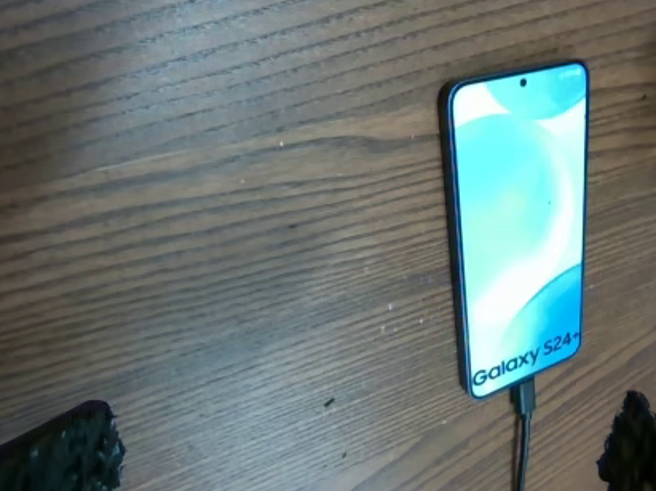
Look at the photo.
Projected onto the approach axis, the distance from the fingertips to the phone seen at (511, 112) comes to 15.0 centimeters.
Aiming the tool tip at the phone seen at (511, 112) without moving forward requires 5.9 centimeters to the right and 2.8 centimeters up.
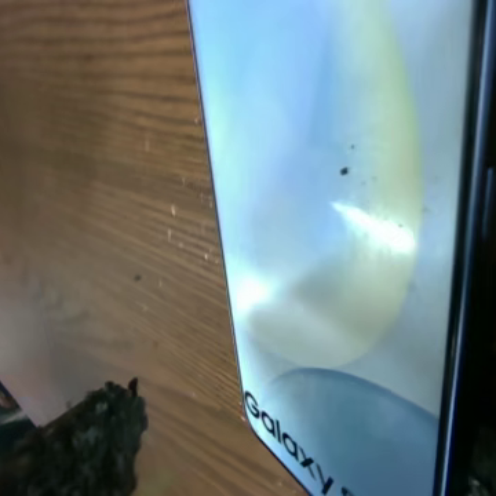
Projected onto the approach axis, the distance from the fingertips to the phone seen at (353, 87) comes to 0.6 centimeters.
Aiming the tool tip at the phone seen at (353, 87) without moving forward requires 0.9 centimeters to the right and 6.4 centimeters up.
